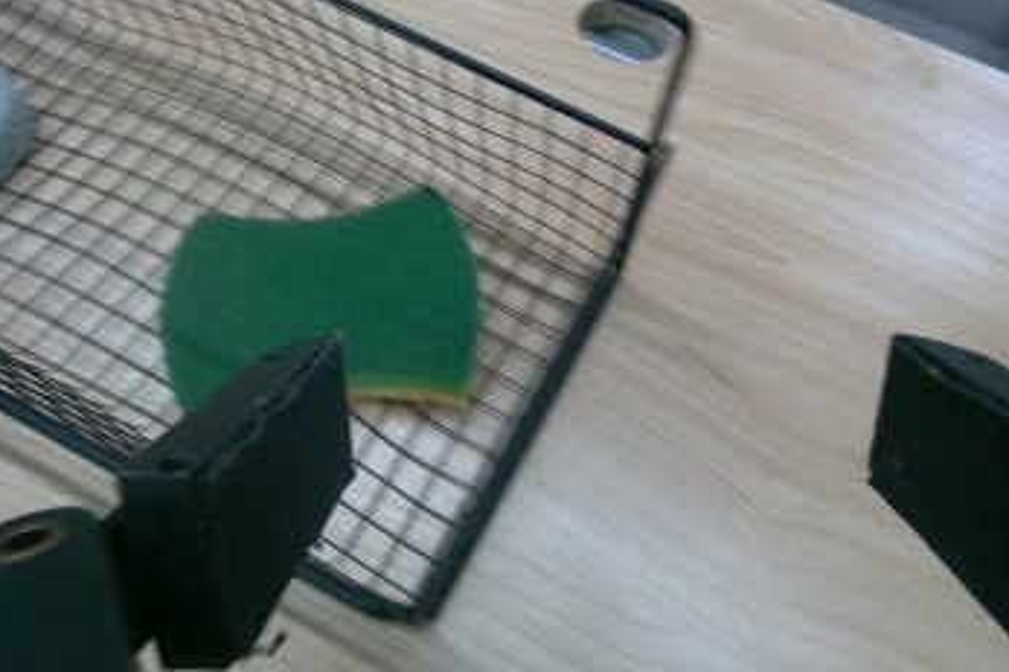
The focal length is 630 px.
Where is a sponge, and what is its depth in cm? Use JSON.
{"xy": [367, 272], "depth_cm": 21.6}
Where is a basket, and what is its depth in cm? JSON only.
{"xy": [234, 97], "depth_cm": 27.3}
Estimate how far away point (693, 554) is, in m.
0.207
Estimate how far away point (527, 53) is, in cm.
30.7
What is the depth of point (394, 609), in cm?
18.9
